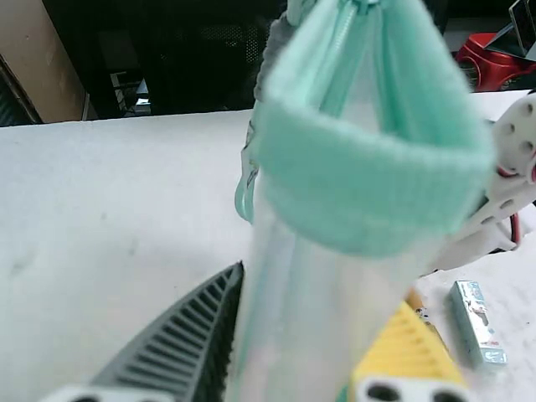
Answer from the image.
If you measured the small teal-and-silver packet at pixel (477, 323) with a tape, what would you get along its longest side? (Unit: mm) 57 millimeters
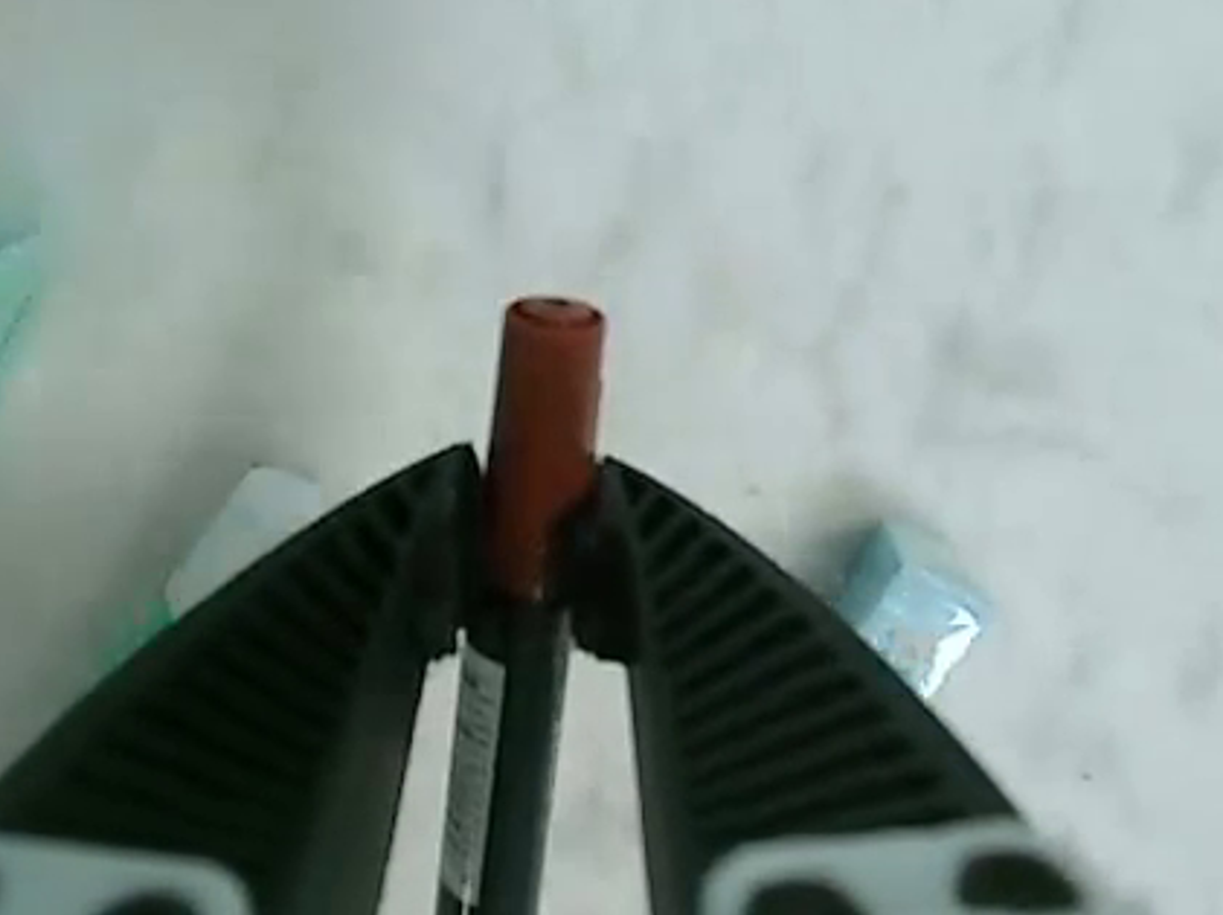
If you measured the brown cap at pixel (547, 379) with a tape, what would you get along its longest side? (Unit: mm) 30 millimeters
